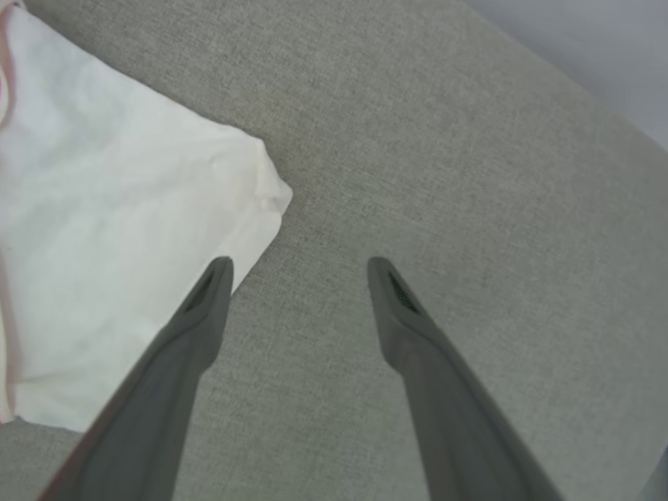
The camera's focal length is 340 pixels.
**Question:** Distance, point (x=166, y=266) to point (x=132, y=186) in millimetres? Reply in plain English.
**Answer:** That's roughly 35 millimetres.

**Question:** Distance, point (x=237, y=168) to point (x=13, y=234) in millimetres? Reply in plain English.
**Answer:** That's roughly 93 millimetres.

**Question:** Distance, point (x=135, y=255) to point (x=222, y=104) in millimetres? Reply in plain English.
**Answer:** That's roughly 73 millimetres.

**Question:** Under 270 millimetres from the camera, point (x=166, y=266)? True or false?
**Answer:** True.

